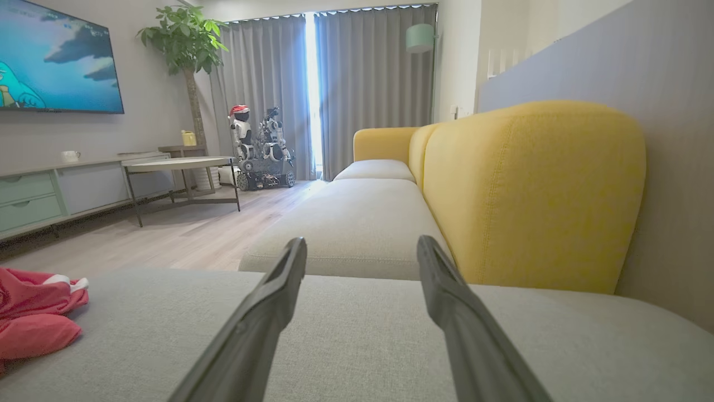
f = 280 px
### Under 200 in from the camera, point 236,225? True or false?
True.

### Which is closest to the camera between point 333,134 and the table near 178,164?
The table near 178,164.

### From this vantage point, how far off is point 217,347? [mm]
Roughly 63 mm.

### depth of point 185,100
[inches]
Roughly 128.7 in.

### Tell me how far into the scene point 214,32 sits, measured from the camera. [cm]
Roughly 312.1 cm.

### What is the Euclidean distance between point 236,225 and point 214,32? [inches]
Roughly 102.6 in.

